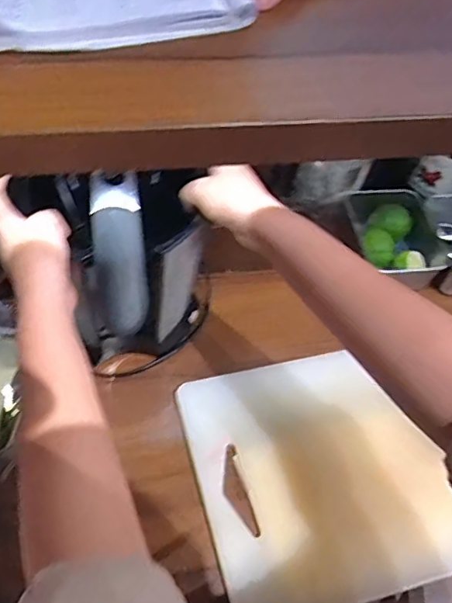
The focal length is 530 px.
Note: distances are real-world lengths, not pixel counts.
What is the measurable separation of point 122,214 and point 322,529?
35.0 centimetres

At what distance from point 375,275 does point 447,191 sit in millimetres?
441

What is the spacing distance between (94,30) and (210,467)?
40.6 centimetres

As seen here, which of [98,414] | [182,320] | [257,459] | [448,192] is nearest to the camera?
[98,414]

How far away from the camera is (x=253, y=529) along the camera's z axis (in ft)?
1.681

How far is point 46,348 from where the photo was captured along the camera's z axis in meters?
0.357

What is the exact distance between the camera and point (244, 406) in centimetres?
57.0

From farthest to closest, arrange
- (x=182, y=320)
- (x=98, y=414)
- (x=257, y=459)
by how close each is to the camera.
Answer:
(x=182, y=320) > (x=257, y=459) > (x=98, y=414)

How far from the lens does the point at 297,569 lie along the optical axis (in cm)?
48.8

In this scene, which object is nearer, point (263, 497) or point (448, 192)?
point (263, 497)

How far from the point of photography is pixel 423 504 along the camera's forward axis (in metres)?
0.541

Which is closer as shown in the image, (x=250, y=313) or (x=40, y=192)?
(x=40, y=192)

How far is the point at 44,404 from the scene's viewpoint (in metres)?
0.333

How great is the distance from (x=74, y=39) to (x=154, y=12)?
6.1 centimetres

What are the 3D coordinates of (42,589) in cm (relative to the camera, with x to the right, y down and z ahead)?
(-9.1, 14.3, 25.6)

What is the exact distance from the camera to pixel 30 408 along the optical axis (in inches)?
12.93

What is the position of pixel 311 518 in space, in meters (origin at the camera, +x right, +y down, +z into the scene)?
(0.082, 0.210, 0.518)

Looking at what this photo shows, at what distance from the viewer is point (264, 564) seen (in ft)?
1.612

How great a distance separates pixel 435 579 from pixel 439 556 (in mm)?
21

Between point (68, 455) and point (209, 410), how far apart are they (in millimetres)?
264

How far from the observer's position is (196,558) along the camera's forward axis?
0.493m

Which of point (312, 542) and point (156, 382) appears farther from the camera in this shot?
point (156, 382)

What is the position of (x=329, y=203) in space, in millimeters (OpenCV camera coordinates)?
(134, -128, 709)
